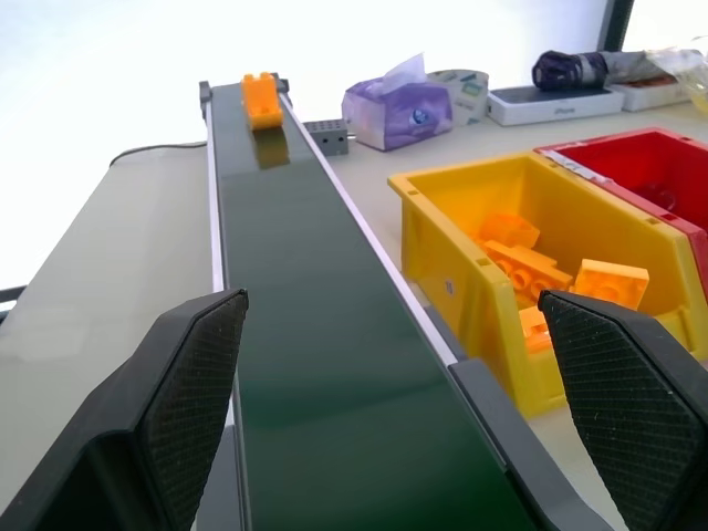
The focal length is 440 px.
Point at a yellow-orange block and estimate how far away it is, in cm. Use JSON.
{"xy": [621, 284], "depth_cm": 22.7}
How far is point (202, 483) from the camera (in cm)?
7.6
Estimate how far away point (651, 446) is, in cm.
6.6
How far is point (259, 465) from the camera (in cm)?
13.3
